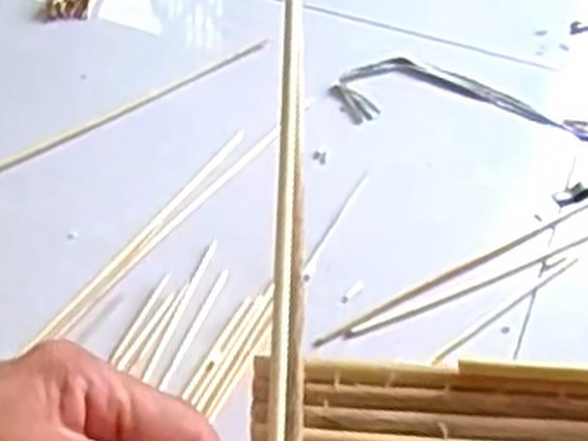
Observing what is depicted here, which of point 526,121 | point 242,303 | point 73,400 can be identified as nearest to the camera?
point 73,400

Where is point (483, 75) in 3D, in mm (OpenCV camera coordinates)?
(228, -179, 1253)

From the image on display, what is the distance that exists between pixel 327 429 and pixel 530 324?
0.727 metres

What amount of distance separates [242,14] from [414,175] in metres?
0.325

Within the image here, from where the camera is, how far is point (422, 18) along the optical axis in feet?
4.338

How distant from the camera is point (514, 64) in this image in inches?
50.26

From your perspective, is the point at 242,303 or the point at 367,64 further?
the point at 367,64

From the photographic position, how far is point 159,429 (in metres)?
0.285

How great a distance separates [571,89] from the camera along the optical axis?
124.7 centimetres

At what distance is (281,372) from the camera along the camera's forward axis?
306mm

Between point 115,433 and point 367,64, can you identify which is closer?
point 115,433

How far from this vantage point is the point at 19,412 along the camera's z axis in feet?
0.850

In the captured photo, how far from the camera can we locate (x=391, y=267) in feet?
3.390

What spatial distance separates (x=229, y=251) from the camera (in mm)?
1020

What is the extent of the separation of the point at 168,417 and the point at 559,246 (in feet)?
2.776

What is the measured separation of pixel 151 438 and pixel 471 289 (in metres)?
0.775

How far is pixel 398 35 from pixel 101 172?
44.5cm

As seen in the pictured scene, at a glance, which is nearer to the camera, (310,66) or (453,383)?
(453,383)

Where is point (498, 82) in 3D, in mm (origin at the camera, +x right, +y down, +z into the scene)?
(245, -169, 1245)

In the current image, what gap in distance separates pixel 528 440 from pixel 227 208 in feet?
2.493

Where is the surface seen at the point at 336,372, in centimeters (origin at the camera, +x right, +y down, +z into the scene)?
(1.2, 4.7, 31.4)

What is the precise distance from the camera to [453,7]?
1.349m

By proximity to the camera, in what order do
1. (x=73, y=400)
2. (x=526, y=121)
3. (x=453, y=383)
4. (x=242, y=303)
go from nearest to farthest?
(x=73, y=400) < (x=453, y=383) < (x=242, y=303) < (x=526, y=121)
